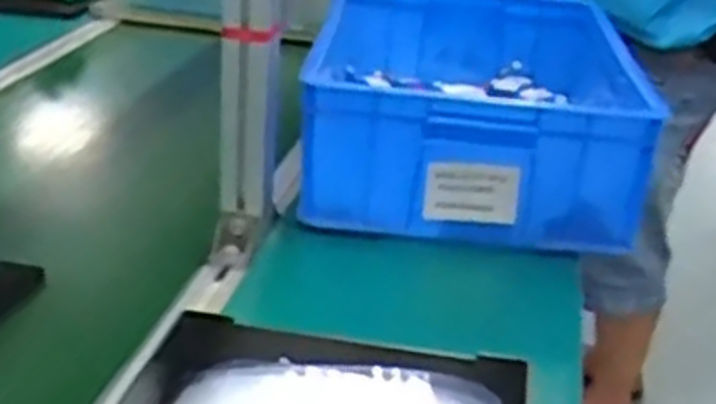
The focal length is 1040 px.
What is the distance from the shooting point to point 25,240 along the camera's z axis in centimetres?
196.7

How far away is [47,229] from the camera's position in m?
1.96

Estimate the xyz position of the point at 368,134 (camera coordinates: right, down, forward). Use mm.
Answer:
(10, -62, 967)

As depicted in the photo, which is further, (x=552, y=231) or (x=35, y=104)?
(x=35, y=104)

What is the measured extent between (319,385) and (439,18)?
83.3 cm

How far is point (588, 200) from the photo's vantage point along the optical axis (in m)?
0.95

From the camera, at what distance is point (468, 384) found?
714 millimetres

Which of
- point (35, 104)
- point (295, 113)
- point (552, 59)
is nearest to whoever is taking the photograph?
point (295, 113)

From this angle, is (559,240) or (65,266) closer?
(559,240)

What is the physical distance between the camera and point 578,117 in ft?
3.15

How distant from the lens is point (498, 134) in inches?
37.40

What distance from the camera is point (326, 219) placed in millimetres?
1016

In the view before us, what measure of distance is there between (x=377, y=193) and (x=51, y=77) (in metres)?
0.91

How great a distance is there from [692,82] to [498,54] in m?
0.44

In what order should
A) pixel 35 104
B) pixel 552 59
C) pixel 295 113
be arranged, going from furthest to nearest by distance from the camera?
1. pixel 35 104
2. pixel 552 59
3. pixel 295 113

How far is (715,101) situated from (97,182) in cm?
107.5

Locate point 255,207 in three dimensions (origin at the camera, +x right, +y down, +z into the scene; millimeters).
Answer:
(-94, 5, 963)

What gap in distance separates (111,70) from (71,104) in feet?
0.33

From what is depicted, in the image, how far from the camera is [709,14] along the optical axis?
1716mm

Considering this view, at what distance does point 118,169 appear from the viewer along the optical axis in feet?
6.17

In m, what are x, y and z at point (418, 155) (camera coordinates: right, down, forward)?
(0.057, -0.044, 0.974)

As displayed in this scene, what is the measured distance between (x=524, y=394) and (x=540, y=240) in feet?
1.01

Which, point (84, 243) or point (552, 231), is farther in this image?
point (84, 243)
